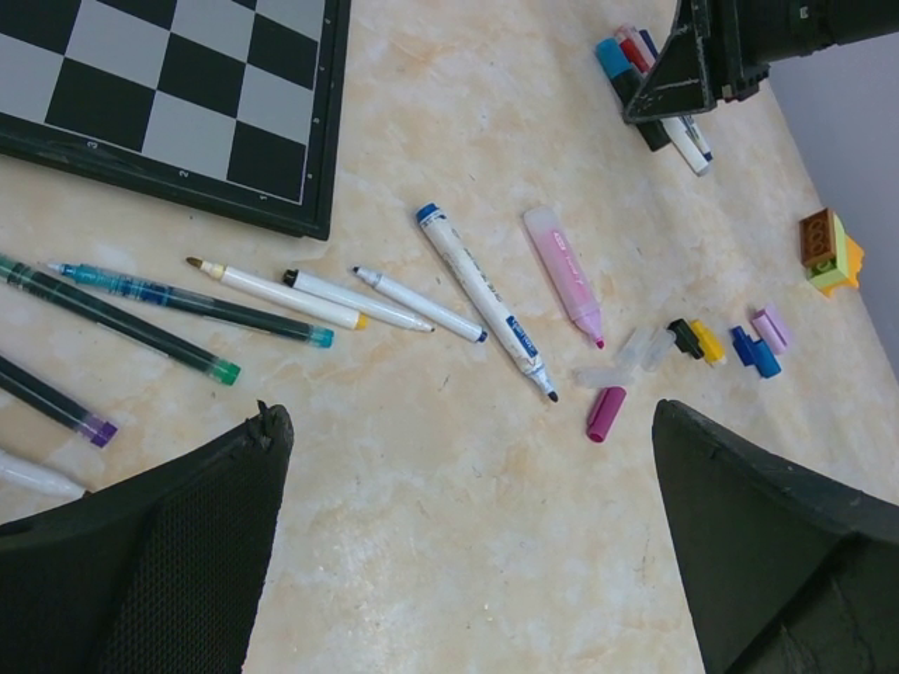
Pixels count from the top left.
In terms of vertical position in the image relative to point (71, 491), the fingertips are further up.
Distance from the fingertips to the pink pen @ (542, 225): 10.9 in.
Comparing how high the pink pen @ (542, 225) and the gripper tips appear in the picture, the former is higher.
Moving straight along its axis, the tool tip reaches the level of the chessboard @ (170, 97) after 7.1 in.
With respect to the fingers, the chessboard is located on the left.
